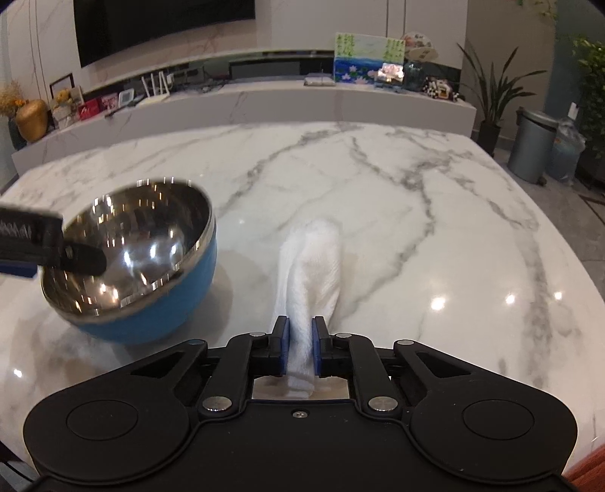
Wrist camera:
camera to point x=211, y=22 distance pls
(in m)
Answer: 1.272 meters
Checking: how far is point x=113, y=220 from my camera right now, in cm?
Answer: 21.2 centimeters
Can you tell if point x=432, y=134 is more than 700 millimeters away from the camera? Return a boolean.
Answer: false
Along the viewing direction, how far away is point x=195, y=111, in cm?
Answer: 131.1 centimeters
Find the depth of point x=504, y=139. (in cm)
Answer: 157.7 centimeters
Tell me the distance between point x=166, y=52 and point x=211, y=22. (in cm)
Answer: 39.0 centimeters
